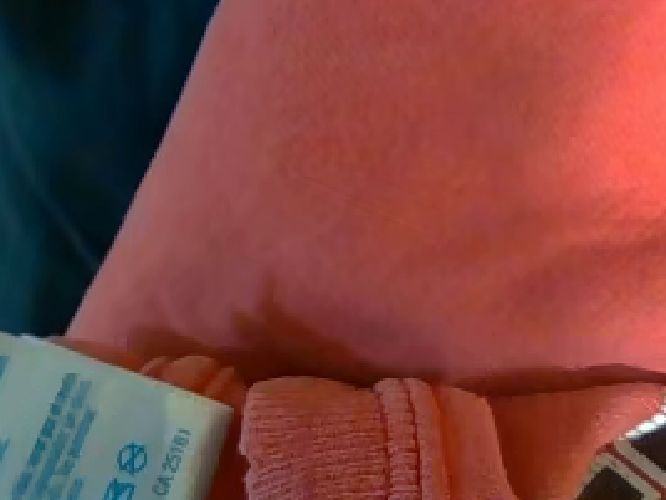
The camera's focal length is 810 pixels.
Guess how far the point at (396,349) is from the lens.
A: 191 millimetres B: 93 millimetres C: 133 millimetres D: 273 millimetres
B: 93 millimetres
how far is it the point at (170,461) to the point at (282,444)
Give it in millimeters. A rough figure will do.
14 millimetres
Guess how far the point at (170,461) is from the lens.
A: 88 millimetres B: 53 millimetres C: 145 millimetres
A: 88 millimetres
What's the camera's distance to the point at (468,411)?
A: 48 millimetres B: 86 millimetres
B: 86 millimetres
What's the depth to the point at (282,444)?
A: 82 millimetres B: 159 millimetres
A: 82 millimetres
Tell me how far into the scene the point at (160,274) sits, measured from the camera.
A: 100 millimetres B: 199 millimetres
A: 100 millimetres
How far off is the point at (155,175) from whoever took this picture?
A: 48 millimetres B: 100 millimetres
B: 100 millimetres
